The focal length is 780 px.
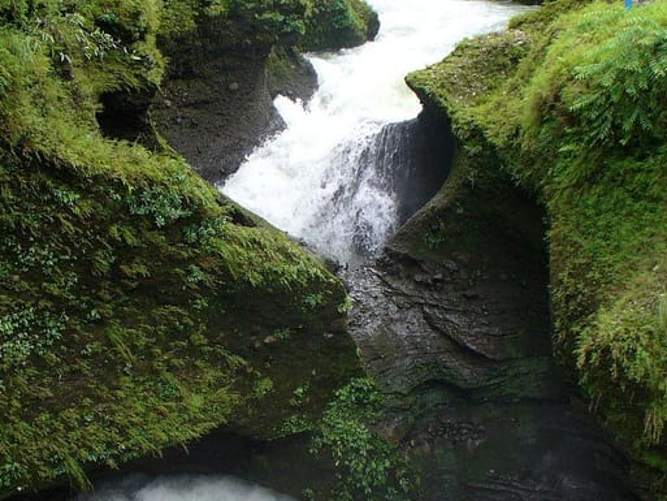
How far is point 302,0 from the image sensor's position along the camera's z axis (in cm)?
1126

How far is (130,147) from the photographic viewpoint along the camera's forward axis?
294 inches

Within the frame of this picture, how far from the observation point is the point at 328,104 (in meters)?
12.5

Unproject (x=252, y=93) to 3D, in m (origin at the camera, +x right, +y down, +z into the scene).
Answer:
(-1.19, -2.30, 11.62)

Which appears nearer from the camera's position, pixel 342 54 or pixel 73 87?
pixel 73 87

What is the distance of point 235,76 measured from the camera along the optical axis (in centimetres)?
1134

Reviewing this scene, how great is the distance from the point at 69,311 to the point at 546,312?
4.89 metres

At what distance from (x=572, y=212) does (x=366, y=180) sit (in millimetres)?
3748

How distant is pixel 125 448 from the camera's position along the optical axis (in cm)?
728

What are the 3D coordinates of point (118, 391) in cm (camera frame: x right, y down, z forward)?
(-204, 134, 726)

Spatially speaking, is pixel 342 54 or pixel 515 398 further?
pixel 342 54

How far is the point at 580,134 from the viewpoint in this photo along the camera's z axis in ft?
24.1

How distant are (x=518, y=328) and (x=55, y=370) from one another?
477 centimetres

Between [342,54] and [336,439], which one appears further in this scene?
[342,54]

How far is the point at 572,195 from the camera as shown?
7363 millimetres

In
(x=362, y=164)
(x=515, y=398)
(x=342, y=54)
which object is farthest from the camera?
(x=342, y=54)

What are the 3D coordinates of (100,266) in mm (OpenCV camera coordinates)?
(-2125, 145, 7036)

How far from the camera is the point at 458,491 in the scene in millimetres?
8308

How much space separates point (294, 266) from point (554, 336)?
8.31 feet

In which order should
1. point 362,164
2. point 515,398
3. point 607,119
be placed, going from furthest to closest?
point 362,164 > point 515,398 > point 607,119

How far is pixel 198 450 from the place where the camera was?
27.2ft

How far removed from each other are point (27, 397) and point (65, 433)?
1.63 ft

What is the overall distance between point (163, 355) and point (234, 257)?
1190 millimetres
